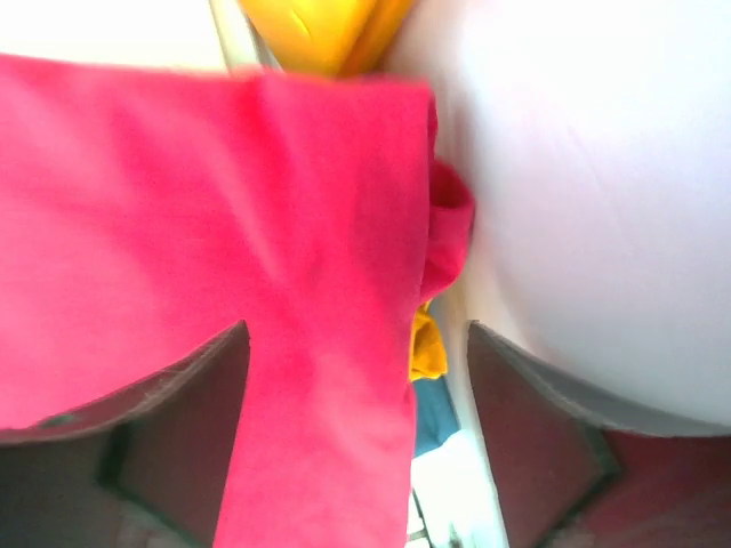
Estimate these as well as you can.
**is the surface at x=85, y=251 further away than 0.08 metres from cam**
yes

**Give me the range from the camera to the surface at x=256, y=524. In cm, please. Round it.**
It's roughly 19 centimetres from the lens.

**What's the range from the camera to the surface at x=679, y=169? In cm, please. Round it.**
It's roughly 8 centimetres from the lens.

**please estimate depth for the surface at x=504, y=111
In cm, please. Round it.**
Roughly 12 centimetres from the viewpoint.

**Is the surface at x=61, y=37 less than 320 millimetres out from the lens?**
yes

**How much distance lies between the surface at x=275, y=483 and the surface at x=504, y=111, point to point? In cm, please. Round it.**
Around 17 centimetres, point to point.

